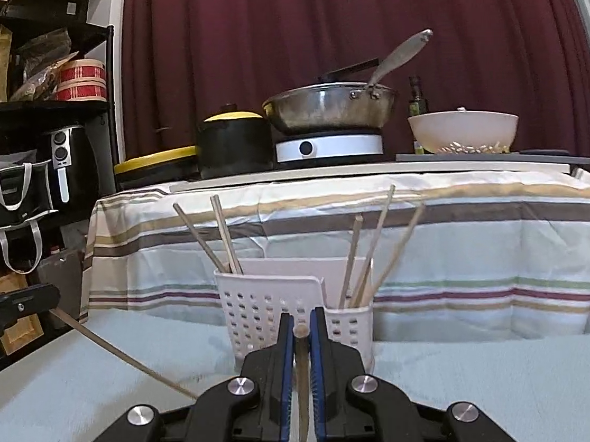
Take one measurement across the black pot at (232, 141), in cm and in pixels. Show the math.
Actual size ~ 19.8 cm
Edge pixels: (196, 147), (271, 137)
Size in the image = sqrt((271 - 196)**2 + (147 - 137)**2) = 76 px
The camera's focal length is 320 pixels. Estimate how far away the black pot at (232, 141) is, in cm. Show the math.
Depth = focal length * actual size / size in the image = 320 * 19.8 / 76 = 83.4 cm
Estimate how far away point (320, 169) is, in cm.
61.2
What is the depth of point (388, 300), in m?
0.531
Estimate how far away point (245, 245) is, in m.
0.604
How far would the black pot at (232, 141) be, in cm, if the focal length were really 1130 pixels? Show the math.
Depth = focal length * actual size / size in the image = 1130 * 19.8 / 76 = 294.4 cm
